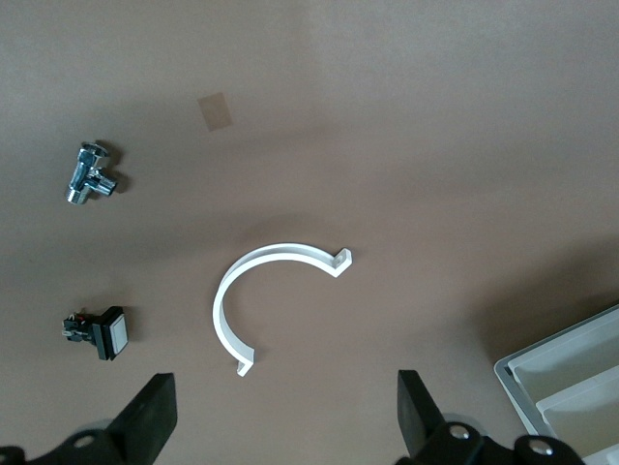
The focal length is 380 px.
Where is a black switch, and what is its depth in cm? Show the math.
Pixel: (102, 333)
Opposite edges: (70, 340), (127, 330)
Apparent size = √((127 - 70)² + (340 - 330)²) = 58 px
True size ≈ 6.2 cm
Depth = focal length × true size / apparent size = 380 × 6.2 / 58 = 40.6 cm
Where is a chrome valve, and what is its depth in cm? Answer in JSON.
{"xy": [90, 173], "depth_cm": 34.0}
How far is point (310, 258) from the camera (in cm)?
39.3
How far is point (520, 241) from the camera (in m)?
0.422
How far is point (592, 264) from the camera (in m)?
0.443
